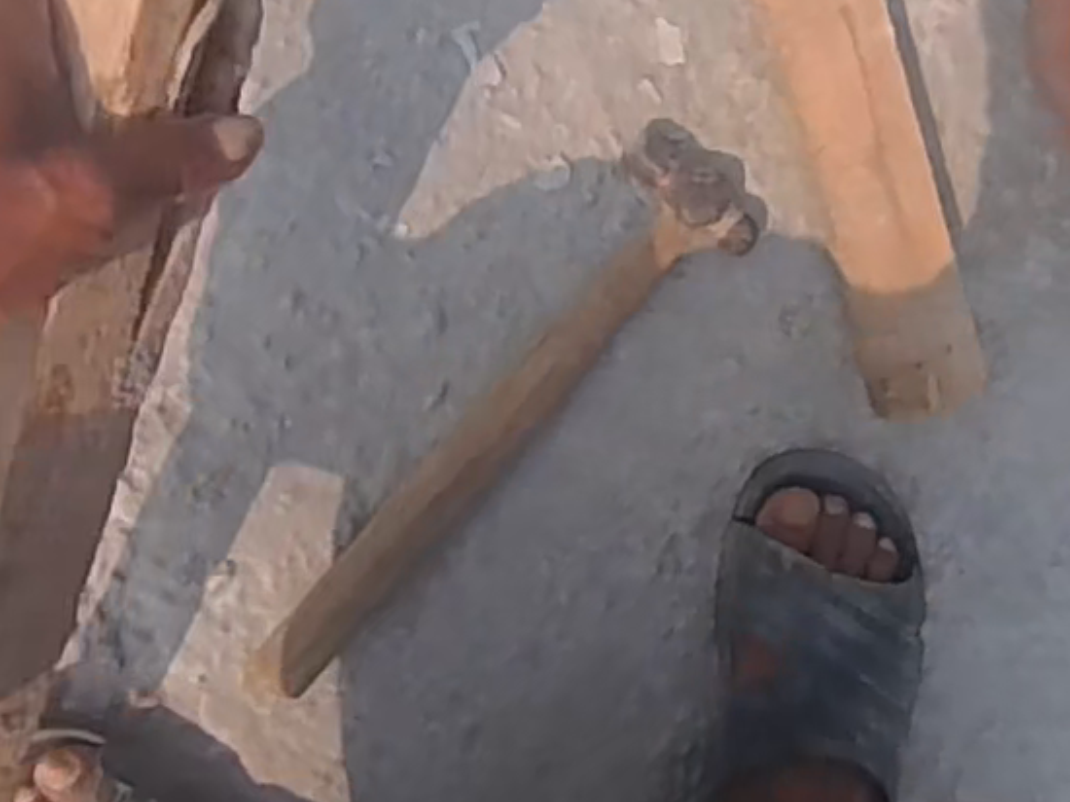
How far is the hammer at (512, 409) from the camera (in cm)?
58.0
